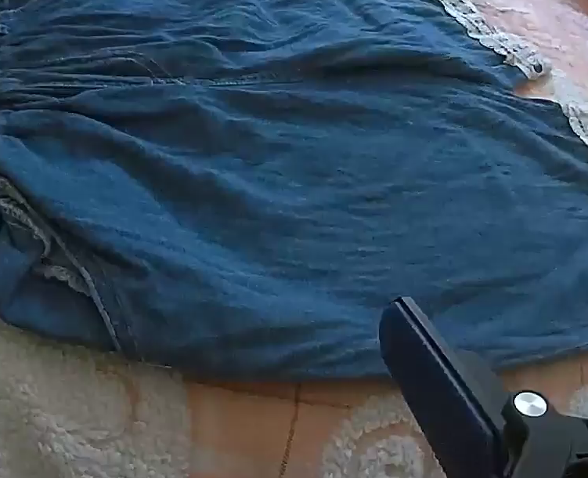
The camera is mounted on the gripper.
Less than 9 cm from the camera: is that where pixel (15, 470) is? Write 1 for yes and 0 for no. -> 0
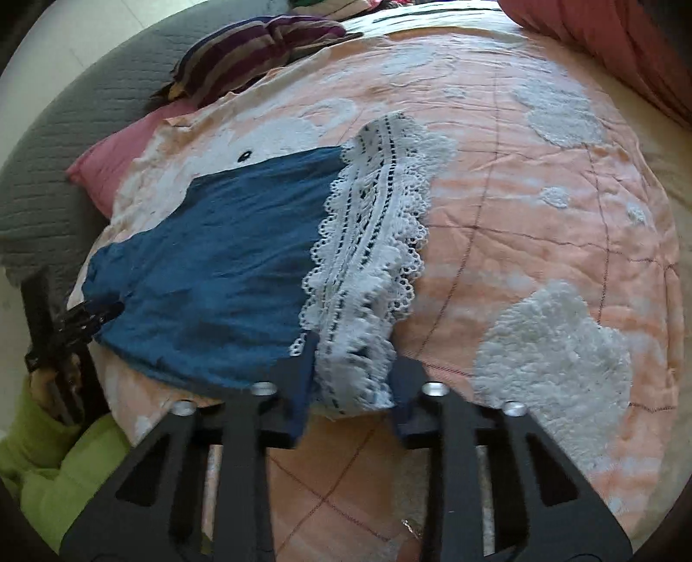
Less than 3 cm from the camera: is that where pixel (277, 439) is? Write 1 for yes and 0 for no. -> 0
